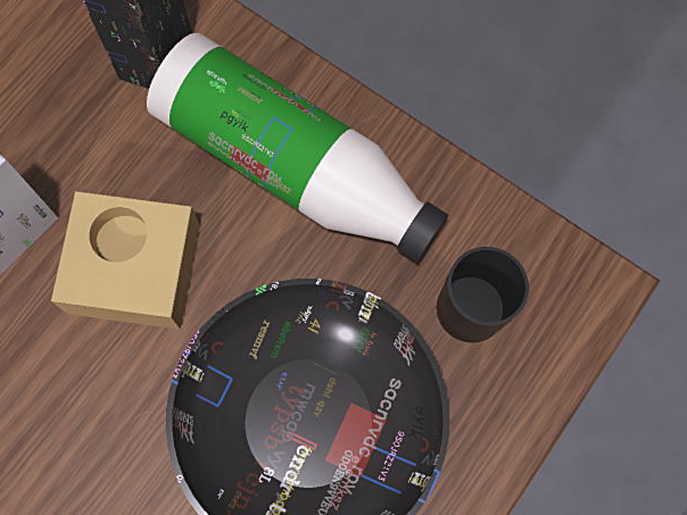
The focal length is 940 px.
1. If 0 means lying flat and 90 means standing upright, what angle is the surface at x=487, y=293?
0 deg
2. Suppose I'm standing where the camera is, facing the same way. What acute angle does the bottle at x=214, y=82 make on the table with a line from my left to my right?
34 deg
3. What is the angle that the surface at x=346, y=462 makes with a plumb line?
90 deg
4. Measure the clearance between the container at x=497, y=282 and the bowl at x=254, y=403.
1.8 centimeters
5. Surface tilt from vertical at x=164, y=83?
56 deg
